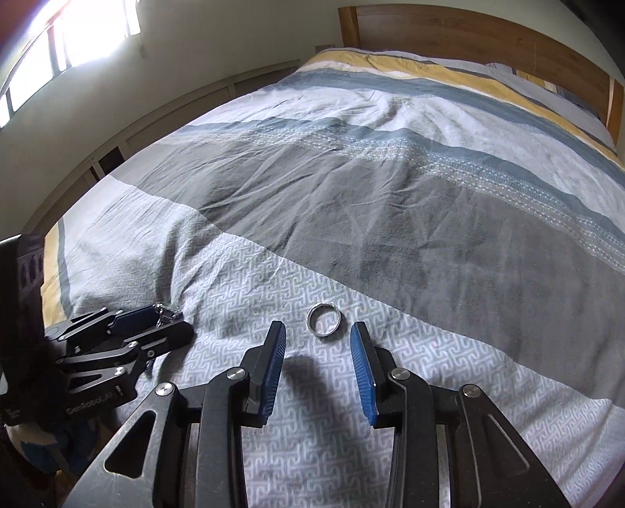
Under 4 inches from the camera, the spot at (366, 404)? Answer yes or no. -> yes
What's the distance to the spot at (509, 250) from the camera position (inches)? -> around 5.6 inches
Which would the camera see as farther away: the spot at (160, 120) or the spot at (289, 270)? -> the spot at (160, 120)
how far away is the spot at (195, 87) from the camera in this shot
[inches] -> around 37.4 inches
Determine whether the spot at (425, 367) is located at a distance greater than 6 inches from the camera. Answer yes or no. -> no
